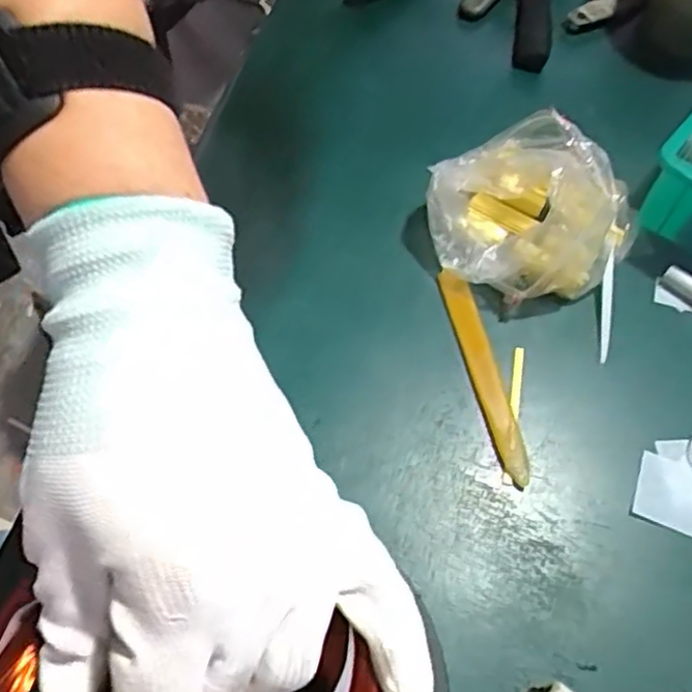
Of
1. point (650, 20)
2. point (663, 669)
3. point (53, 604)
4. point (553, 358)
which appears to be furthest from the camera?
point (650, 20)

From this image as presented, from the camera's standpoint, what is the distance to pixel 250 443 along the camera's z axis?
221 mm

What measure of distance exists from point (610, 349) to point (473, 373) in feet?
0.313

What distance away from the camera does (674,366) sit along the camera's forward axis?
0.476m

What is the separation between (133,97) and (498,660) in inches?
13.44

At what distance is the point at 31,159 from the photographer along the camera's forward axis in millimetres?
201

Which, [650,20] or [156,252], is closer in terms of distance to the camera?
[156,252]

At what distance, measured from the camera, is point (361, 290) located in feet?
1.688

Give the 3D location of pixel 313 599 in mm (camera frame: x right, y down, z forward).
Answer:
(-9, 74, 205)

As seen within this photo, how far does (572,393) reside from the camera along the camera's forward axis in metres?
0.471

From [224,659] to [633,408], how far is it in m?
0.352

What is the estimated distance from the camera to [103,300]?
197 millimetres

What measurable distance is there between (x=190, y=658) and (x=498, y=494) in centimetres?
28.8

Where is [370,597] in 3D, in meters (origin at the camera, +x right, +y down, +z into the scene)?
(0.007, 0.077, 0.217)

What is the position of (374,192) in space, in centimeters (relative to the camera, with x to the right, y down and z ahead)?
(2.2, -11.8, 54.1)

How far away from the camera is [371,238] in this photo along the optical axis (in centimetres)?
52.6

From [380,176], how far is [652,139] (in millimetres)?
206

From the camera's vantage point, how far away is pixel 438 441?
450mm

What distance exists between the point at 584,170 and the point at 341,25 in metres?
0.284

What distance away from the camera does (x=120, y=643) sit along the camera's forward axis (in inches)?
7.15

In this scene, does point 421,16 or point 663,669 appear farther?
point 421,16

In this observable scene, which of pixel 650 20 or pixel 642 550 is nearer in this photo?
pixel 642 550

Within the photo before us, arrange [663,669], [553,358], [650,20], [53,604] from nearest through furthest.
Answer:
[53,604] < [663,669] < [553,358] < [650,20]
